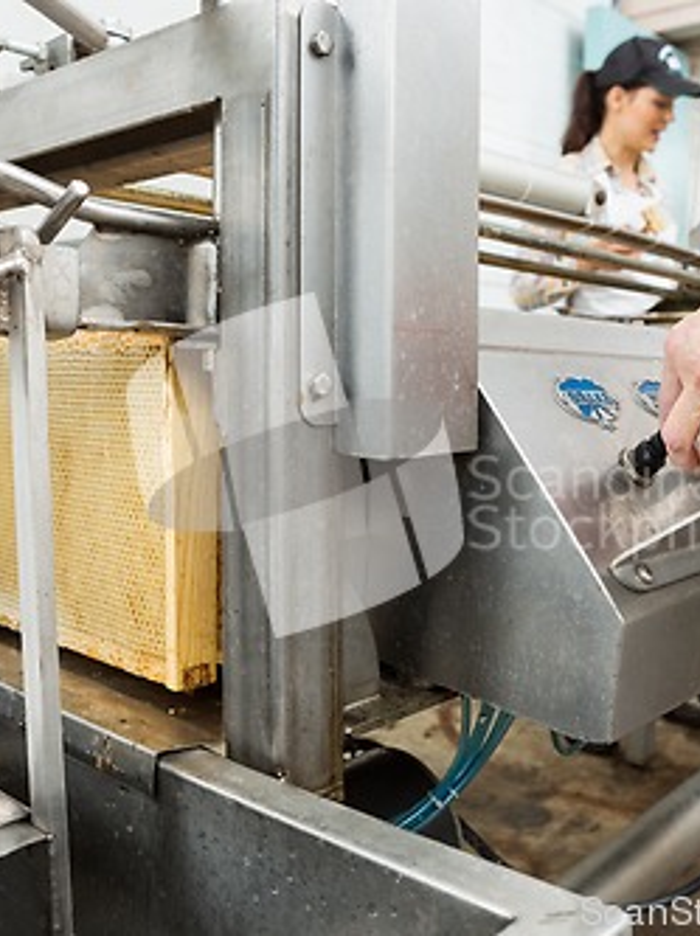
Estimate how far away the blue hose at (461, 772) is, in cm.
87.0
